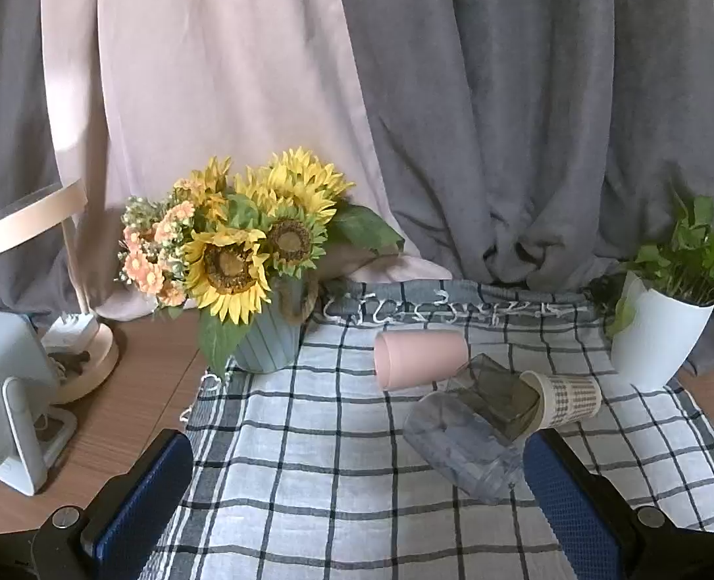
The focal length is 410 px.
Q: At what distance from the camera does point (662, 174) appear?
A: Approx. 44 cm
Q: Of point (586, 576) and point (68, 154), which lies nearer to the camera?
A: Point (586, 576)
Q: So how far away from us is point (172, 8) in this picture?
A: Approx. 40 cm
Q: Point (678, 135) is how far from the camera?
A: Approx. 40 cm
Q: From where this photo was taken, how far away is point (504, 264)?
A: Approx. 62 cm
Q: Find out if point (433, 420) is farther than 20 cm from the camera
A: Yep
